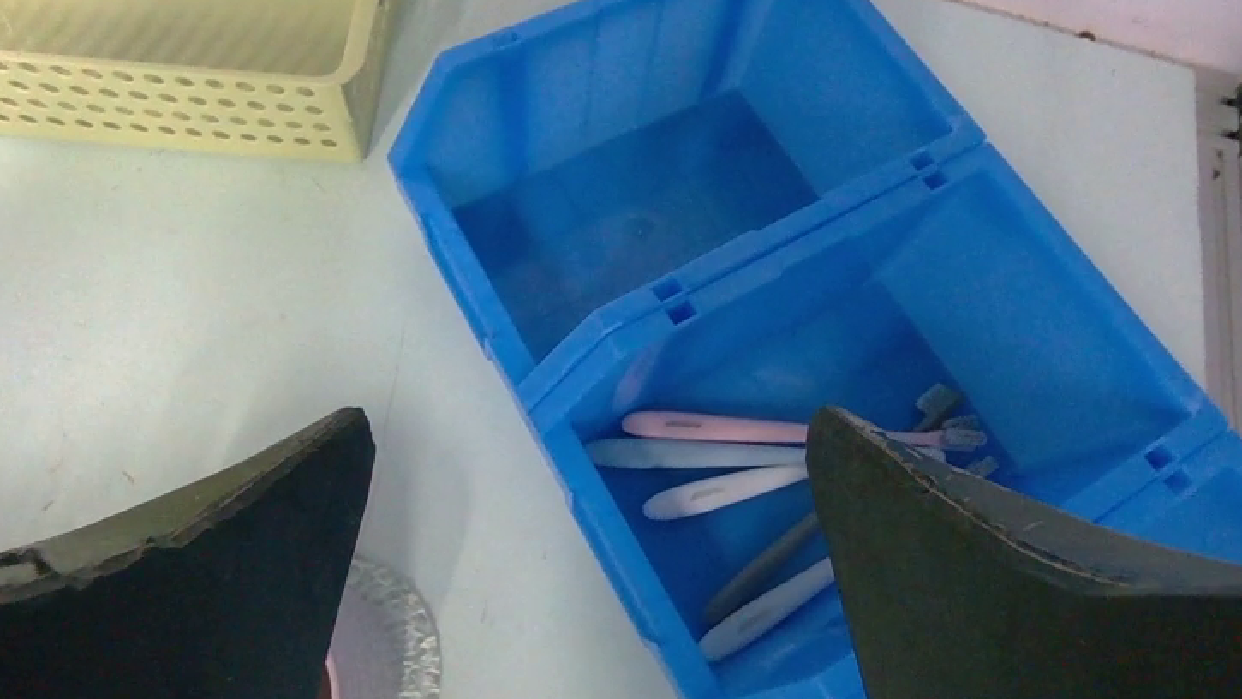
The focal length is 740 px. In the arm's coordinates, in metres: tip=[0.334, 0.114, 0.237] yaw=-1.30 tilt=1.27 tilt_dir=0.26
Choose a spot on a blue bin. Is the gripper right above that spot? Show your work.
Blue bin: at (696, 132)
Where the gripper would land: (571, 548)
Offset right in the picture ≈ 0.073 m
Offset up in the picture ≈ 0.244 m
Picture right, in the arm's axes = (cos(yaw), sin(yaw)) = (cos(-1.30), sin(-1.30)) = (0.267, -0.964)
Picture up, in the arm's axes = (-sin(yaw), cos(yaw)) = (0.964, 0.267)
Move = offset right × picture right + offset up × picture up = 0.073 × (0.267, -0.964) + 0.244 × (0.964, 0.267) = (0.255, -0.005) m
Target = tip + move = (0.334, 0.114) + (0.255, -0.005) = (0.589, 0.109) m
Length of the move = √(0.255² + (-0.005)²) = 0.255 m
Lined up (within 0.02 m)? 0.255 ≥ 0.02, so no
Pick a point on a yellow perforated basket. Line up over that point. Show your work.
Yellow perforated basket: at (175, 35)
Where the gripper would land: (571, 548)
Offset right in the picture ≈ -0.247 m
Offset up in the picture ≈ 0.301 m
Picture right, in the arm's axes = (cos(yaw), sin(yaw)) = (cos(-1.30), sin(-1.30)) = (0.267, -0.964)
Picture up, in the arm's axes = (-sin(yaw), cos(yaw)) = (0.964, 0.267)
Move = offset right × picture right + offset up × picture up = -0.247 × (0.267, -0.964) + 0.301 × (0.964, 0.267) = (0.224, 0.318) m
Target = tip + move = (0.334, 0.114) + (0.224, 0.318) = (0.558, 0.432) m
Length of the move = √(0.224² + 0.318²) = 0.389 m
Lined up already (within 0.02 m)? 0.389 ≥ 0.02, so no
